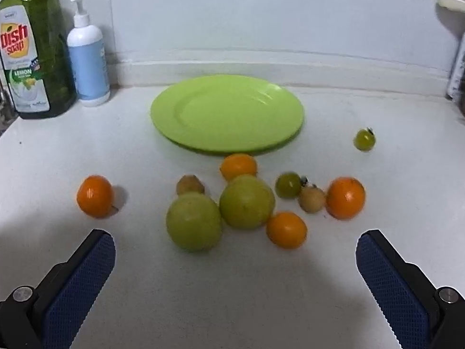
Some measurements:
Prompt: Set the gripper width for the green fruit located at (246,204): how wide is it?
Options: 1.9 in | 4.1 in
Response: 1.9 in

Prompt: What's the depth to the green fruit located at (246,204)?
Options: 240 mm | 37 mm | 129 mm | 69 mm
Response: 240 mm

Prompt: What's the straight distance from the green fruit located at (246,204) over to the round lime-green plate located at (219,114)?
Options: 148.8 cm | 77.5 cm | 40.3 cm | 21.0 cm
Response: 21.0 cm

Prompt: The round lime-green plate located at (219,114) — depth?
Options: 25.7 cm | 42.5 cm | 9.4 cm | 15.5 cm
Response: 42.5 cm

